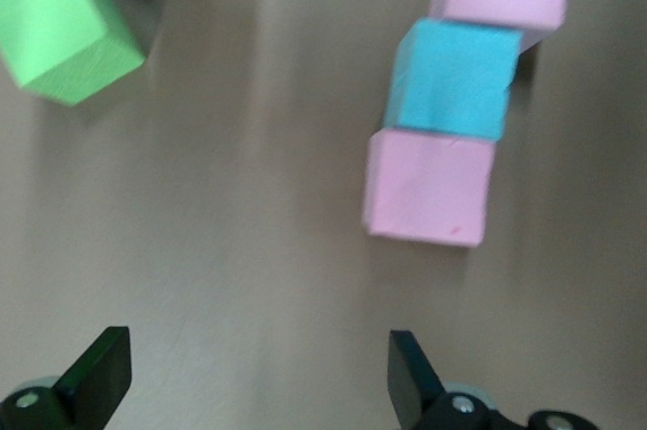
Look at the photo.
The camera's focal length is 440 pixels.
Which is safer from a crop that removes the top part of the photo, the blue cube located at [454, 69] or the pink block located at [426, 188]? the pink block
Compared with panning left, does panning the camera right carry less or more chance of the blue cube located at [454, 69] blocking the middle of the view? more
